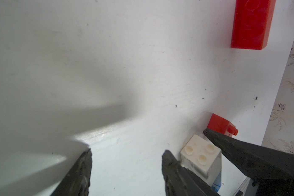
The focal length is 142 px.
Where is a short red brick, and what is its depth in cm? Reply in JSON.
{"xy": [220, 123], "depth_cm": 19.7}
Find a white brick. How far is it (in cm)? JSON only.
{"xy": [200, 156], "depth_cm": 16.0}
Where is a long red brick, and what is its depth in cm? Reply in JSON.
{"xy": [253, 15], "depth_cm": 16.7}
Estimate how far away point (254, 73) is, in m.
0.280
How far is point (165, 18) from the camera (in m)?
0.108
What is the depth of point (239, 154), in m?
0.162
